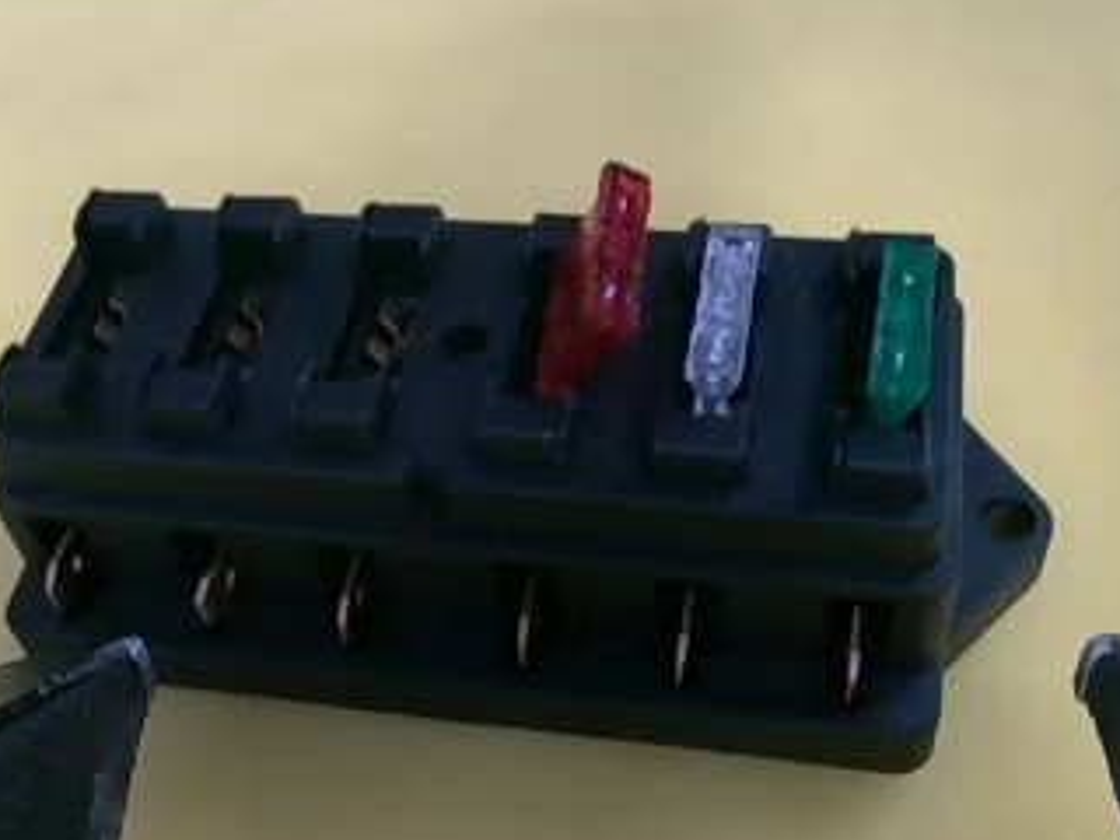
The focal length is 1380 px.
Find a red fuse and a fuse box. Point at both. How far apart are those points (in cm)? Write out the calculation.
Red fuse: at (593, 323), depth ~ 12.5 cm
Fuse box: at (302, 453), depth ~ 12.6 cm
Difference in the image plane ~ 2.9 cm
Depth difference = 12.6 - 12.5 = 0.1 cm
Distance = sqrt(difference in the image plane**2 + depth difference**2) = sqrt(2.9**2 + 0.1**2) = 2.9 cm
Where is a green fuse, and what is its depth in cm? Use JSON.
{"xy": [911, 260], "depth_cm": 12.7}
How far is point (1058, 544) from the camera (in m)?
0.143
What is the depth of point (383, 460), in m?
0.124
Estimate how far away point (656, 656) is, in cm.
13.4
